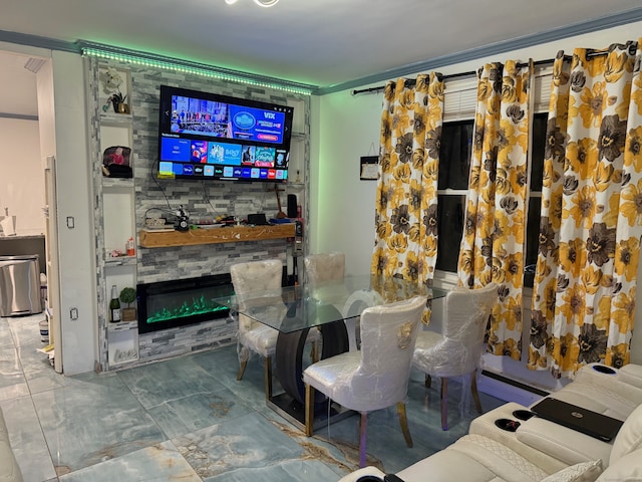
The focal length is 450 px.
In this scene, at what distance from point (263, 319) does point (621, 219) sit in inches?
90.5

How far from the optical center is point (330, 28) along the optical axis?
3.10 m

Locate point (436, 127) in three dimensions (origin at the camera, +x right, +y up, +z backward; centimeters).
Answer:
(96, 94, -372)

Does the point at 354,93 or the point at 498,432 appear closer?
the point at 498,432

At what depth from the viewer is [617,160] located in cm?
279

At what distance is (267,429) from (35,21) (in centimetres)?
317

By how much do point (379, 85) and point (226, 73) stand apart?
149 cm

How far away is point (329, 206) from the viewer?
5074 millimetres

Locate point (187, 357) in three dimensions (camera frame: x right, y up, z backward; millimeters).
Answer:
(-1263, -1102, -4254)

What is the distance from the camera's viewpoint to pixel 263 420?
311 centimetres

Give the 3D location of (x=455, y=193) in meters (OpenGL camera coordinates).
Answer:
(1.17, 0.41, -3.91)

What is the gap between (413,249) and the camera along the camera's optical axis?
4004 mm

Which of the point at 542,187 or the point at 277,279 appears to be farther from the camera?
the point at 277,279

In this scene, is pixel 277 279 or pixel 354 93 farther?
pixel 354 93

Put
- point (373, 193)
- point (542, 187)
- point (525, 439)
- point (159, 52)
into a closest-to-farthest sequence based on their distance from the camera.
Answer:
point (525, 439) → point (542, 187) → point (159, 52) → point (373, 193)

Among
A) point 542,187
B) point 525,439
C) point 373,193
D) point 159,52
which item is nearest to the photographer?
point 525,439

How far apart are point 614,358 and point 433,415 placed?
1.22m

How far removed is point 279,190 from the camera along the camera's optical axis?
489 cm

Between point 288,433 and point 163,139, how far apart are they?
2.54m

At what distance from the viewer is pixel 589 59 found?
2893mm

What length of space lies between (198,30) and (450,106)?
2.07m

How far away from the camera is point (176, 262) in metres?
4.26

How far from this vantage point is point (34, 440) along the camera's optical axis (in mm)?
2832
